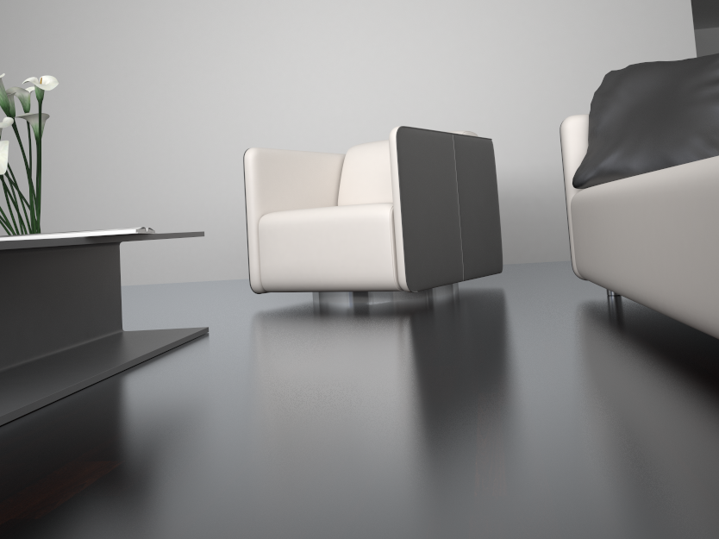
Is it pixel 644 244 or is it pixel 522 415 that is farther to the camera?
pixel 644 244

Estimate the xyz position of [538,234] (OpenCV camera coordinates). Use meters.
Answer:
(1.13, -0.22, 4.79)

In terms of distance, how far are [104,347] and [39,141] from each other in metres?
0.62

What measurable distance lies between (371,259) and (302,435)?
1.69m

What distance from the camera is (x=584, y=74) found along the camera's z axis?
4670 millimetres

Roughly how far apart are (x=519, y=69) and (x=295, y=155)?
2056mm

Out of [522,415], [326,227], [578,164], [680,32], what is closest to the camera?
[522,415]

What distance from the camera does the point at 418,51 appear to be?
4.83 m

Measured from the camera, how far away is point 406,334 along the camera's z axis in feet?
6.93

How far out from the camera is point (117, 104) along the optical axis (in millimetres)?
5194

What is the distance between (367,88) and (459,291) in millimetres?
2147

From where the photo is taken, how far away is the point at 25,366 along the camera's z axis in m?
1.90

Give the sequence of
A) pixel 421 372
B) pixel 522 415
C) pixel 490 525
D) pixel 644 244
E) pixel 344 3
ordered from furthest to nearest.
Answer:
pixel 344 3 → pixel 644 244 → pixel 421 372 → pixel 522 415 → pixel 490 525

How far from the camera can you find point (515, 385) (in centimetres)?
140

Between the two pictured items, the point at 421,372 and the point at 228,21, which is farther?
the point at 228,21

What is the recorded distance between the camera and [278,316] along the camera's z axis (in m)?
2.74

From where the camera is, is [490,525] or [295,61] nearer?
[490,525]

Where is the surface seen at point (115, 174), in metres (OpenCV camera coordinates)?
(-1.69, -0.65, 5.23)

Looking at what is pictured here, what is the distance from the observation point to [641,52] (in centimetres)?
460

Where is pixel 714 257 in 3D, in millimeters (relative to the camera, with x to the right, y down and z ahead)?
(585, -20, 1257)

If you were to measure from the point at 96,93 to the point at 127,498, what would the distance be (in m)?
4.79

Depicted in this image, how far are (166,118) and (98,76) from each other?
0.60 metres

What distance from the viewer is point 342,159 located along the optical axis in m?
3.66
